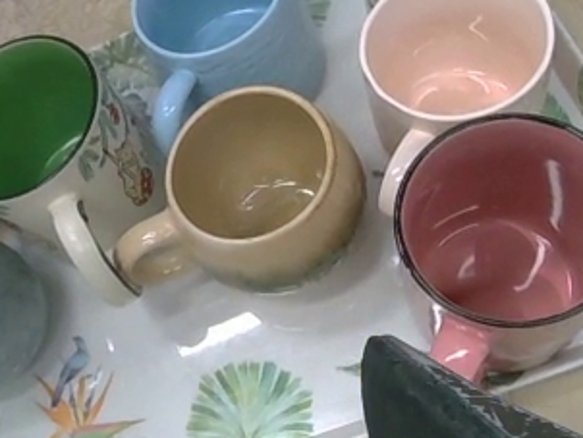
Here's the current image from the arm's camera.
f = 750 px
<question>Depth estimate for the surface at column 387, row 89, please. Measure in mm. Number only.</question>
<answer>410</answer>
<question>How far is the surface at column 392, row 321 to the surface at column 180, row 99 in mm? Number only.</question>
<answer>166</answer>
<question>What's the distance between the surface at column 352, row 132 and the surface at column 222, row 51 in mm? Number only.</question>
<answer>101</answer>
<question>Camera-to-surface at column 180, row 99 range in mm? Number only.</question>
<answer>410</answer>
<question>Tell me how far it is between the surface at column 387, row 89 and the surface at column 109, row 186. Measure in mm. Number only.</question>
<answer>156</answer>
